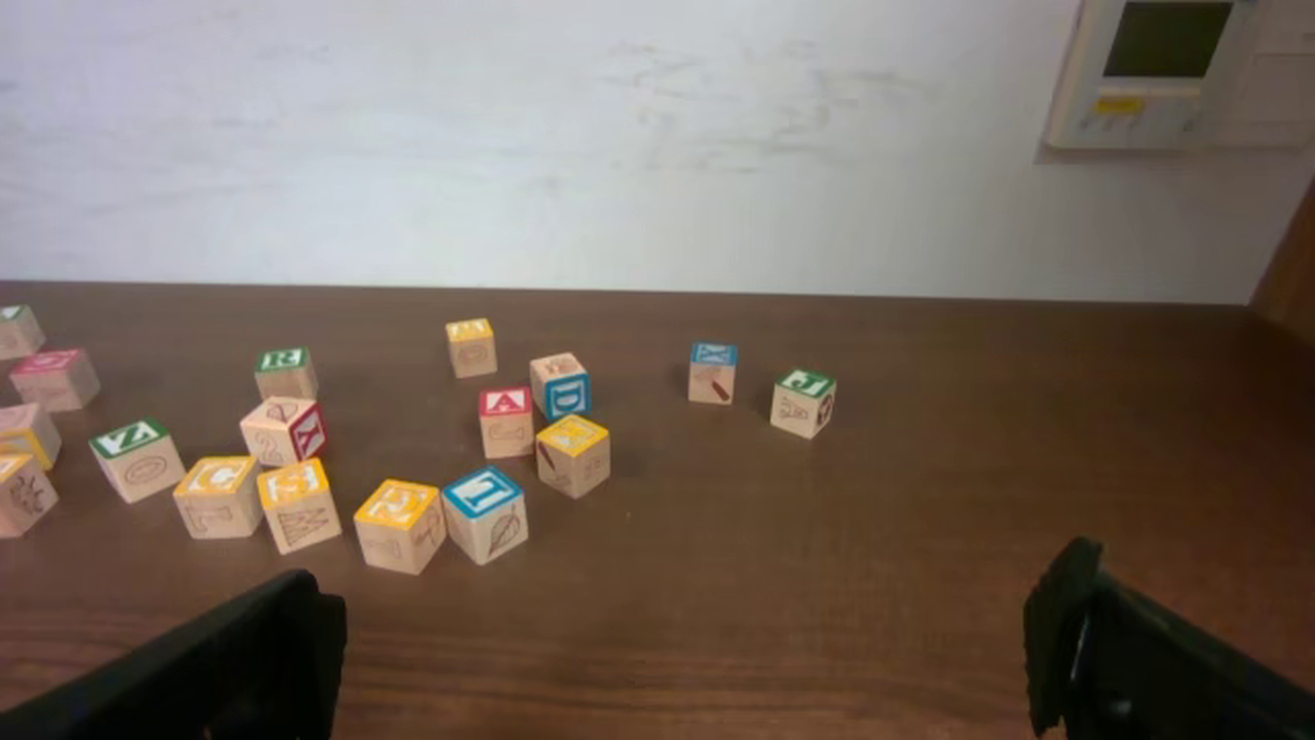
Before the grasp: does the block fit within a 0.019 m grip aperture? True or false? false
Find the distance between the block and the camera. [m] 0.404 m
